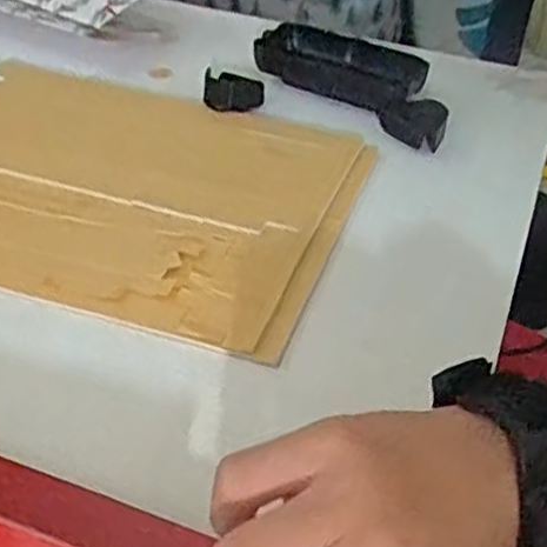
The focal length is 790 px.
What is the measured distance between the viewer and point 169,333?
0.34 m

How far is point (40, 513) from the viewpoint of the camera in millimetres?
261

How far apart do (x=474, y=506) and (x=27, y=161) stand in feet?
1.05

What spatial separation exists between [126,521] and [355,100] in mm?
337

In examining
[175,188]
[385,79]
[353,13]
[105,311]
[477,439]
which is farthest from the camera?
[353,13]

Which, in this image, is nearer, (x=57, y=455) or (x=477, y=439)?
(x=477, y=439)

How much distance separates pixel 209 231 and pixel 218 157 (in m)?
0.07

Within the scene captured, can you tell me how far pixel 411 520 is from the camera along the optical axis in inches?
8.03

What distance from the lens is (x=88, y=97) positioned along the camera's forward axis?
0.49m

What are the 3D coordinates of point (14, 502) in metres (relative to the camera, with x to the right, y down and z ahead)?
(-0.087, 0.078, 0.263)

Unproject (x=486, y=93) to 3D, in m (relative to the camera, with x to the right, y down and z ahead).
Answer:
(0.149, -0.125, 0.554)

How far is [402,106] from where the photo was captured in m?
0.49

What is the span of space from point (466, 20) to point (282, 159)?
1076 mm

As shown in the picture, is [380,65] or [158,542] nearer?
[158,542]

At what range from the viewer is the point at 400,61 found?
52.0 centimetres

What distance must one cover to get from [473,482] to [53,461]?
0.492 ft

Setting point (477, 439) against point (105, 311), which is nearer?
point (477, 439)

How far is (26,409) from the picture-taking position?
1.014 ft

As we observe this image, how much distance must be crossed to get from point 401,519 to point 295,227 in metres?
0.23

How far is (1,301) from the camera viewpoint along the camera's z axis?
35.8 centimetres

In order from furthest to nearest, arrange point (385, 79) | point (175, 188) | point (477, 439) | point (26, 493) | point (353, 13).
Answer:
1. point (353, 13)
2. point (385, 79)
3. point (175, 188)
4. point (26, 493)
5. point (477, 439)

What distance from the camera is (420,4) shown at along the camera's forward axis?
4.530 feet

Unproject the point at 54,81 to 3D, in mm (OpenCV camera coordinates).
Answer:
(-137, -120, 503)
